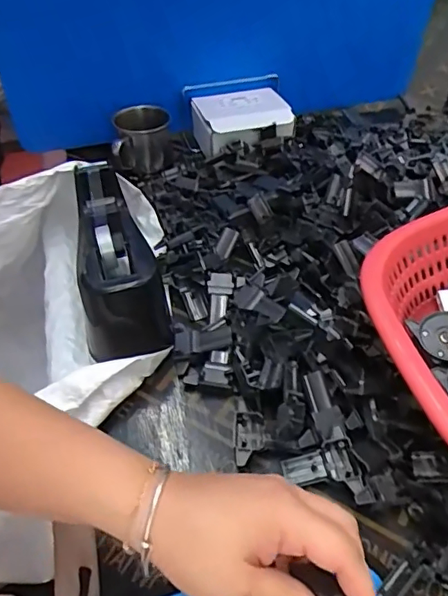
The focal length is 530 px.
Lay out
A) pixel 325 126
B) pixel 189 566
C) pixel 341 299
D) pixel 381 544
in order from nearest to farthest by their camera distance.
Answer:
1. pixel 189 566
2. pixel 381 544
3. pixel 341 299
4. pixel 325 126

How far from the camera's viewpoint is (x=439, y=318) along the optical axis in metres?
0.427

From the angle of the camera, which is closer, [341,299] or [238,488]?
[238,488]

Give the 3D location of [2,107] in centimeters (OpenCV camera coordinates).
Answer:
(-56.4, -48.6, 131.7)

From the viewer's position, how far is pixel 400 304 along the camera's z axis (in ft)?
1.439

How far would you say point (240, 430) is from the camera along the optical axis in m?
0.454

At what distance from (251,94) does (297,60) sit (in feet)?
0.297

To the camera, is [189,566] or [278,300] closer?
[189,566]

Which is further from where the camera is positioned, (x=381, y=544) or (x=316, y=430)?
(x=316, y=430)

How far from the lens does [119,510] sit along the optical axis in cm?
28.1

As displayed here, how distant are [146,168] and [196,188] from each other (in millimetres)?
112

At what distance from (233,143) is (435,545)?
0.494 metres

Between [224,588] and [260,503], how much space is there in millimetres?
43

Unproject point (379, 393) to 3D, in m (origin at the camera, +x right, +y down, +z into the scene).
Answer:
(0.131, 0.081, 0.450)

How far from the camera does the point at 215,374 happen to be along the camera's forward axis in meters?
0.482

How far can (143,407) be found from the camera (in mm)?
475

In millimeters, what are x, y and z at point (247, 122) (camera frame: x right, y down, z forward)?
(31, -229, 678)

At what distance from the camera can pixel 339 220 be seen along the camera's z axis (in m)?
0.588

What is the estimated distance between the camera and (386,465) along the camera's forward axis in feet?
1.407

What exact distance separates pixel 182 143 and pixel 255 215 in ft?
0.836

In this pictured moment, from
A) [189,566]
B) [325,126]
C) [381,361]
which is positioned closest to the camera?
[189,566]

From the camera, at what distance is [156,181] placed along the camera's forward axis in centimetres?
69.4

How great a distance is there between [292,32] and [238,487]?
1.719 feet
